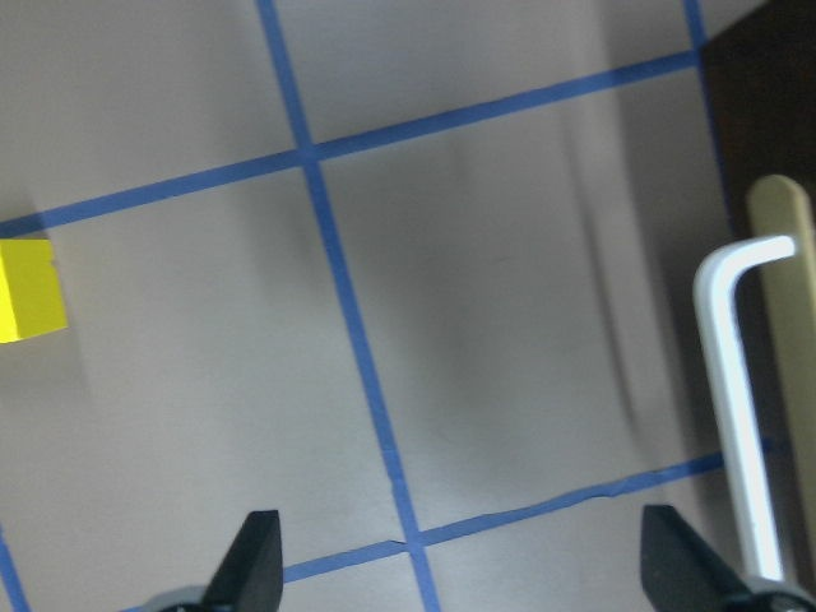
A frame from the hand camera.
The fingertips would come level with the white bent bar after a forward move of 0.06 metres.
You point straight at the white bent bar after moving 0.10 metres to the right and 0.07 metres up.
